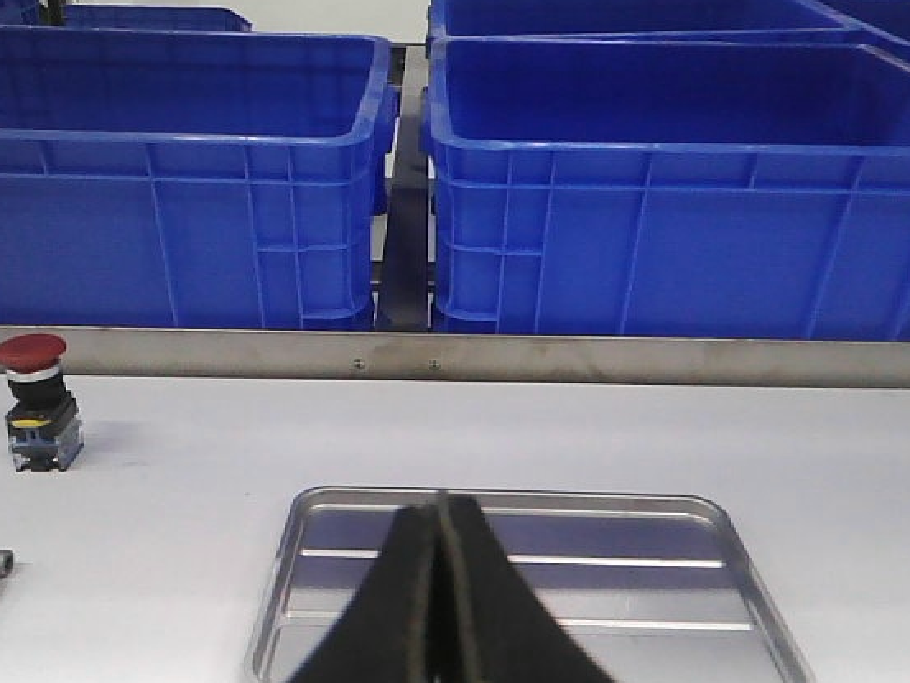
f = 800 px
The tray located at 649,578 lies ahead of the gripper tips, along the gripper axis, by 22.9 centimetres.
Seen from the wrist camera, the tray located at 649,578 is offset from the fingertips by 10.8 centimetres to the right.
